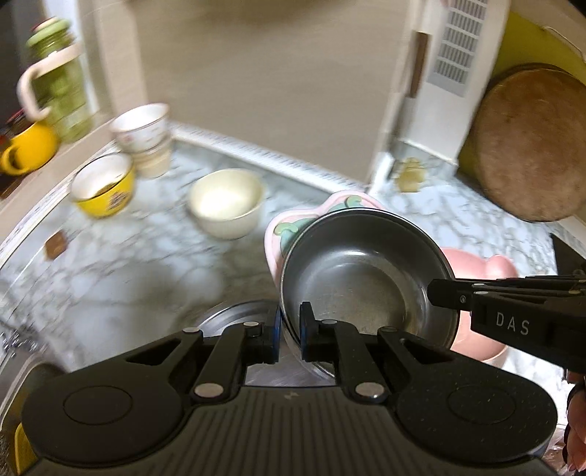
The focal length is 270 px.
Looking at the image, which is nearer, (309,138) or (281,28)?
(281,28)

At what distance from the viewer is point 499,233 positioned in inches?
17.61

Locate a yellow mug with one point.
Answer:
(28, 147)

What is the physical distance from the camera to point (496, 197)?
0.49 meters

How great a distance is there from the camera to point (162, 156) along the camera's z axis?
0.46m

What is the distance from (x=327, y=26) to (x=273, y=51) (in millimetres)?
85

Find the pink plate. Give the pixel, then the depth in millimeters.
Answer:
(289,223), 182 millimeters

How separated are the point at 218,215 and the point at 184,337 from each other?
359mm

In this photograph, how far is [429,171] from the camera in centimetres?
53.8

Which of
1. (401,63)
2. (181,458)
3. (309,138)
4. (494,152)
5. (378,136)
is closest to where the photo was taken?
(181,458)

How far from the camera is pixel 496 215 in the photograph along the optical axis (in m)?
0.48

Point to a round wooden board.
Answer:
(531,143)

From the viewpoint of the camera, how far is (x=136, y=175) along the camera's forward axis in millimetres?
482

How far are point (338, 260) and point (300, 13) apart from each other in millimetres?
293

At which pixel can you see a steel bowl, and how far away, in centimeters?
(361, 278), 19.5 centimeters

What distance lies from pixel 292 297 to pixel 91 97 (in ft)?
1.99

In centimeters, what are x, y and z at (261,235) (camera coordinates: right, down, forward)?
(-4.2, -1.1, 40.4)

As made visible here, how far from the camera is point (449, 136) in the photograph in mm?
469

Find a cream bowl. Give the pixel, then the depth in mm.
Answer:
(227,203), 441 mm

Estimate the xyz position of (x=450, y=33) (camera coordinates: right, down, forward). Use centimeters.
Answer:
(29.1, -38.0, 32.0)

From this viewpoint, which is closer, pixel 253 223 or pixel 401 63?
pixel 401 63

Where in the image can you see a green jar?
(59, 81)

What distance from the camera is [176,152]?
1.675 feet
